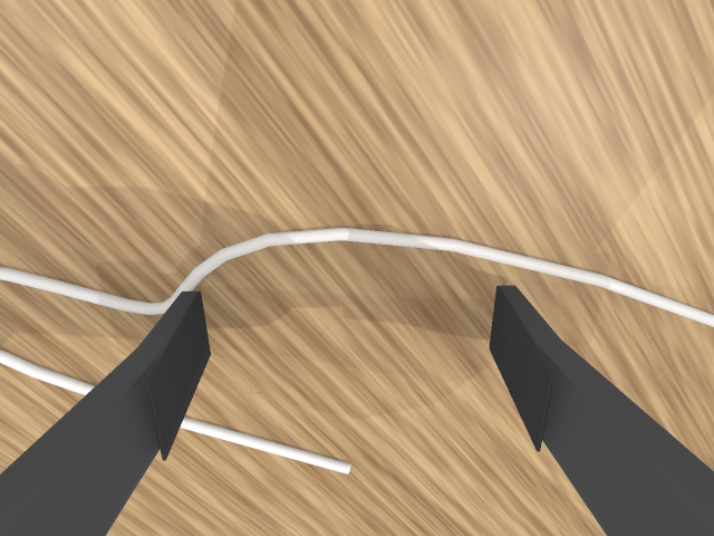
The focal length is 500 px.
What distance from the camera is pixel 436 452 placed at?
17.1 cm

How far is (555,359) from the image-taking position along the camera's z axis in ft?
0.350

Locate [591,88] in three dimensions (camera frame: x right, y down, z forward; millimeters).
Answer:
(57, -43, 121)

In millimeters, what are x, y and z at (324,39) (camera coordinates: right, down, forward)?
(-8, -52, 114)

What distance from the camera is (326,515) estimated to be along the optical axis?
184 mm

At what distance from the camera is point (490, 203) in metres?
0.133

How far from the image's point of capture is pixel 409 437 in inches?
6.62

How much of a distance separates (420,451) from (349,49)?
0.422 ft

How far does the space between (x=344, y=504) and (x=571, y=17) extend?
0.167 meters

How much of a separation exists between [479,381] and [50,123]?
0.139 m

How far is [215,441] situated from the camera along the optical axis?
0.167m

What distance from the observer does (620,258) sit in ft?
0.461

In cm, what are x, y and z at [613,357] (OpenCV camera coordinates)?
(8.0, 2.8, 15.6)

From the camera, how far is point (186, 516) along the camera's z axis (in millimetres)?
182

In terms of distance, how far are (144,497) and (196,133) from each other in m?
0.132

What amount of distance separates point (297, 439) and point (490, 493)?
0.074 m

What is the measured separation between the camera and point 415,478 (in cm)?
17.7
